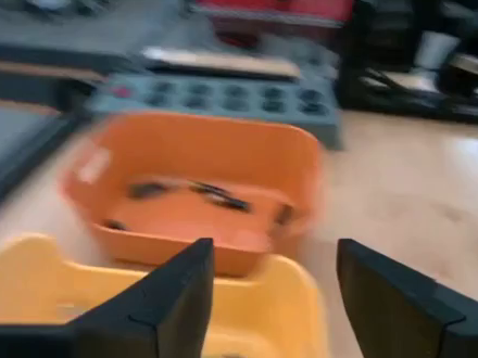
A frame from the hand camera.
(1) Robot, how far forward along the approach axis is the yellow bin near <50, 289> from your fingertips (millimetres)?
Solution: Estimated 112mm.
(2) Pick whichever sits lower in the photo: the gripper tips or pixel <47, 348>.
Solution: Pixel <47, 348> is lower in the photo.
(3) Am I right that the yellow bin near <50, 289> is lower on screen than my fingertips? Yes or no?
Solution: Yes.
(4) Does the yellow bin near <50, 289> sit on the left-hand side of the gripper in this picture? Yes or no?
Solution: Yes.
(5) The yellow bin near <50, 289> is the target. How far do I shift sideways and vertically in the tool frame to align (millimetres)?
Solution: You'd move 152mm to the left and 93mm down.
